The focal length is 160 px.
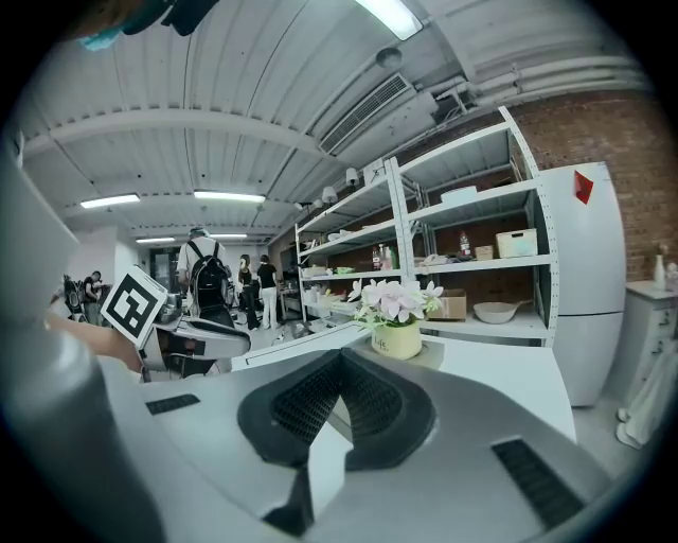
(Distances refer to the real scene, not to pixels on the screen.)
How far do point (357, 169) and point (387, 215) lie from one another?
2.860ft

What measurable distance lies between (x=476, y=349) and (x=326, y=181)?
3.354 m

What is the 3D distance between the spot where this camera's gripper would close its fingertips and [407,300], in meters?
0.241

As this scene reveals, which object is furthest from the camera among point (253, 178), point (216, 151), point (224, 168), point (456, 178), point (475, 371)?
point (253, 178)

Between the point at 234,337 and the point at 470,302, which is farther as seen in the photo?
the point at 470,302

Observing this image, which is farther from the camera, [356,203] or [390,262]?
[356,203]

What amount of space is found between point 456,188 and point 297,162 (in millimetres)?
2291

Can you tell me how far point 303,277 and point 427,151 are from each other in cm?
245.7

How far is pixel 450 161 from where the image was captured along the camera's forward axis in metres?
0.990

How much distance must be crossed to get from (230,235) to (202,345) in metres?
5.386

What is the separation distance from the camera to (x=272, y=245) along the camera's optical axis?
5.694 meters

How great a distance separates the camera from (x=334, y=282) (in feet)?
9.529

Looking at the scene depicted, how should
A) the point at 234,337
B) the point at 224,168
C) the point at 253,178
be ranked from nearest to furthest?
the point at 234,337 < the point at 224,168 < the point at 253,178

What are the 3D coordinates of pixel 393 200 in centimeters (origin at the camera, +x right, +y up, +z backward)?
(44.8, 58.6, -124.0)

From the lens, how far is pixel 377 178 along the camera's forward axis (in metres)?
1.397

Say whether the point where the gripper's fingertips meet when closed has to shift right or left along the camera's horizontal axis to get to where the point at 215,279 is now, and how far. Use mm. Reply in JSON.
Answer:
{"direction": "left", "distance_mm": 1063}

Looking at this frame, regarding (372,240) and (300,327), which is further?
(300,327)

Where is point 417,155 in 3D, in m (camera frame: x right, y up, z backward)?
(0.943, 1.401, -1.578)

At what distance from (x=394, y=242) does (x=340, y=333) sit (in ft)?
5.129

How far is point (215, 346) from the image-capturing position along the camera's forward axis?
0.515 feet

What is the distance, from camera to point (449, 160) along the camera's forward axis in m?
0.978

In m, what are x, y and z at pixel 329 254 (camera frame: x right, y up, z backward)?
(-0.180, 0.302, -2.831)

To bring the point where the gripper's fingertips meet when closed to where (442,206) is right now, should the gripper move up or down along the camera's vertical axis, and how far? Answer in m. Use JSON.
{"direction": "up", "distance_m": 0.498}

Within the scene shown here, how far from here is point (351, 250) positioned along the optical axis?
2605 millimetres

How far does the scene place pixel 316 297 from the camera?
2.478 metres

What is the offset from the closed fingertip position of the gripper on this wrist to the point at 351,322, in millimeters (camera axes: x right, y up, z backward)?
(64, -215, -695)

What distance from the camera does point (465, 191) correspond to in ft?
2.671
